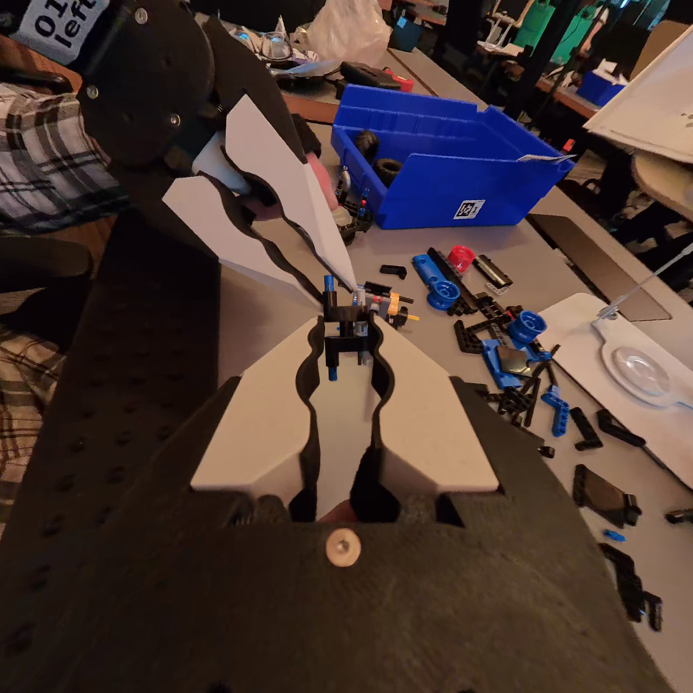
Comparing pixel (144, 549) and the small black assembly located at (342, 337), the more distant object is the small black assembly located at (342, 337).
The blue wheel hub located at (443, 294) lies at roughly 0.332 m from the camera.
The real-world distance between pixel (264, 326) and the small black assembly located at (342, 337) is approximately 0.149 m.
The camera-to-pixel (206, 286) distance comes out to 0.271 m.
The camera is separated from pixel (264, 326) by 0.277 m.
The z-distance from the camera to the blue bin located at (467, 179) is 0.375 m.
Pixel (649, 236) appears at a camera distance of 1.903 m.
